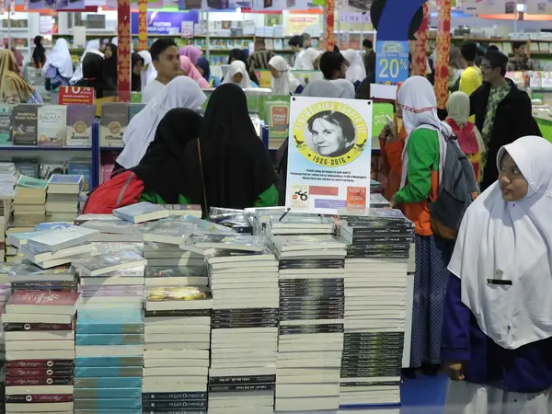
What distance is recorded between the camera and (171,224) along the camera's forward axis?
140 inches

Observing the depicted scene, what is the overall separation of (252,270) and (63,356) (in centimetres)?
66

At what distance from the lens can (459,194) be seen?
4.56m

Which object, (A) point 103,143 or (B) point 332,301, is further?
(A) point 103,143

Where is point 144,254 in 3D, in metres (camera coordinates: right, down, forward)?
(-0.47, 0.17, 3.33)

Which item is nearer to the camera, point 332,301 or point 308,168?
point 332,301

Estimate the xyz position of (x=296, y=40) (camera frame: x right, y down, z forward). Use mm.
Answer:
(421, -3400, 18951)

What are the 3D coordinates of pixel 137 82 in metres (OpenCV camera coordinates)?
(-1.88, -1.70, 12.61)

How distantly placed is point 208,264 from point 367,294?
0.56 m

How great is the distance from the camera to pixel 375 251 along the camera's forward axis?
3227 mm

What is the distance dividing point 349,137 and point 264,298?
36.5 inches

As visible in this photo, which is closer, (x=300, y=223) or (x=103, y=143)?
(x=300, y=223)

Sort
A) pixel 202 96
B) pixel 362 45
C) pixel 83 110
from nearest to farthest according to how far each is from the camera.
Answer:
pixel 202 96, pixel 83 110, pixel 362 45

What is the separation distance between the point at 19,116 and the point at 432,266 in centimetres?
374

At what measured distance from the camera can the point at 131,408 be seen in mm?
3006

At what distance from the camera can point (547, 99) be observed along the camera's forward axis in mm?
12087

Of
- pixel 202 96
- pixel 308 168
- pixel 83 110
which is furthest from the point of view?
pixel 83 110

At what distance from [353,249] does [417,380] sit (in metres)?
1.58

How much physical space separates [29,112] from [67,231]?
3.91 m

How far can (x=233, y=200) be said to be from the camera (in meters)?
4.48

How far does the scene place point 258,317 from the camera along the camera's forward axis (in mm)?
3058

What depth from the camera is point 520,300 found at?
3087 millimetres

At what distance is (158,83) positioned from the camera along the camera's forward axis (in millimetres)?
7025
